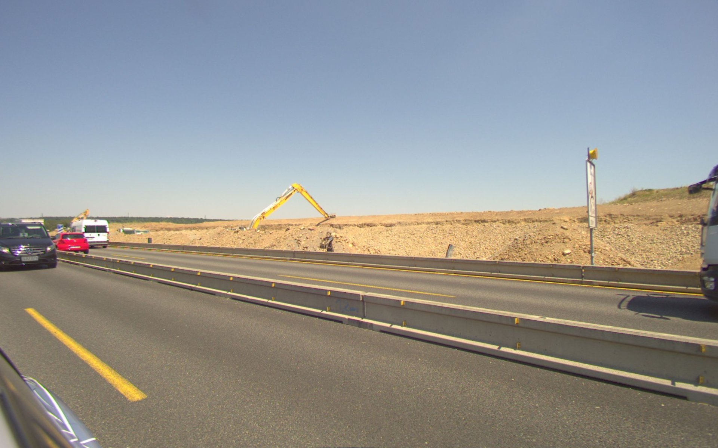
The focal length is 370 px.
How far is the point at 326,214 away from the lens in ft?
192

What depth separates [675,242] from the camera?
28.4 metres

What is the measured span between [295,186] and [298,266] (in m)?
39.2

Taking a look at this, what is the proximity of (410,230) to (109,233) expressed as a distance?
31.4 m

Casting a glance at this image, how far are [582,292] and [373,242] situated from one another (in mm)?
38717

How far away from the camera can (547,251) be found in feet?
50.8

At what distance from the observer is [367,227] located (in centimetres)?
5177

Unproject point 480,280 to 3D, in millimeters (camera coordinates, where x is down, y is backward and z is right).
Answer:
(1624, -10784, 3677)

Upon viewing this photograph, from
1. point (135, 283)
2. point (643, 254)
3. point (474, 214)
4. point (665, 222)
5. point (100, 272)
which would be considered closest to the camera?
point (135, 283)

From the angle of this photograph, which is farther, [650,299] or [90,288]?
[90,288]

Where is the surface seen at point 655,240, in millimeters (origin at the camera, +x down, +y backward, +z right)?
(1329, -29351, 23790)

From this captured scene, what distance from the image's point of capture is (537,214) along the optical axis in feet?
124

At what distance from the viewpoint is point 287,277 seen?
11.6 metres

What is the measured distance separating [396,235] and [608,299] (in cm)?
3900

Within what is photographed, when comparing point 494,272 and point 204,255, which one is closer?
point 494,272

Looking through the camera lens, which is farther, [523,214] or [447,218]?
[447,218]

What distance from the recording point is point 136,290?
9.52m

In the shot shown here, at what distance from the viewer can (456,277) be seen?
36.8 ft

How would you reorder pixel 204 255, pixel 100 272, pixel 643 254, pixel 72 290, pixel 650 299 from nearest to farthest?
pixel 650 299 → pixel 72 290 → pixel 100 272 → pixel 204 255 → pixel 643 254

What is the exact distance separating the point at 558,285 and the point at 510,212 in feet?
108

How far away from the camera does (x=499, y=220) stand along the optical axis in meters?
39.8

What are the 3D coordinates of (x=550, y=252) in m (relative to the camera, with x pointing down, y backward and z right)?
(1.21, -15.37, 8.12)

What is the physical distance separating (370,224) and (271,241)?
25.7 metres
